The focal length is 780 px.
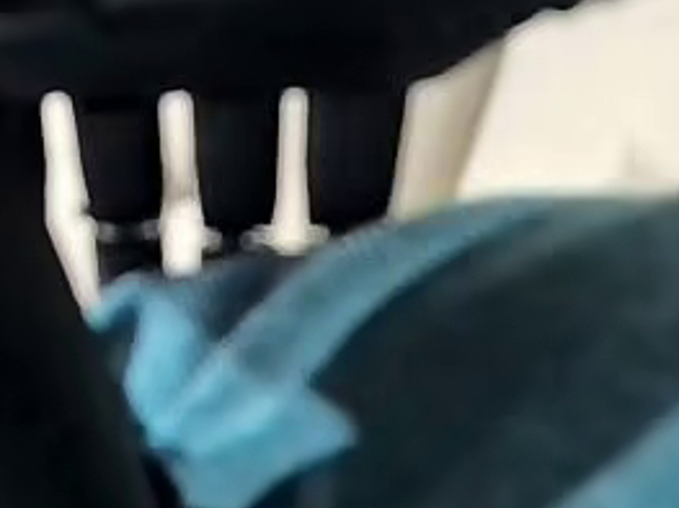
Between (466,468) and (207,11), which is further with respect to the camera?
(466,468)

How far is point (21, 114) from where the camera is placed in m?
0.062

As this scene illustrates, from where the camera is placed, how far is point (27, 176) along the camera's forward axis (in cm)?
6.3

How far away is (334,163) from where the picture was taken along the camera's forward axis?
0.127 meters

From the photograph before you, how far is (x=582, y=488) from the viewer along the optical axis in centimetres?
8.4

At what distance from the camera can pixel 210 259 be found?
134mm

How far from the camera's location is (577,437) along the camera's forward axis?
87 millimetres

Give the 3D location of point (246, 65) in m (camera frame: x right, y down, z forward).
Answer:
(-0.008, -0.016, 0.067)

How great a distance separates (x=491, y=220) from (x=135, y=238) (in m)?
0.056

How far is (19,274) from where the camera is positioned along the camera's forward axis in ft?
0.203

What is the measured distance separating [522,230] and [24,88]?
64mm

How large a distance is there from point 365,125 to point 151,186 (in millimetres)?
34

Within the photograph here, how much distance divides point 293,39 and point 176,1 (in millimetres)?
11

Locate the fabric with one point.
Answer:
[223,403]

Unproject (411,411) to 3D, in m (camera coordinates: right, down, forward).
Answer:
(0.008, 0.018, 0.092)

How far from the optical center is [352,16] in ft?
0.207
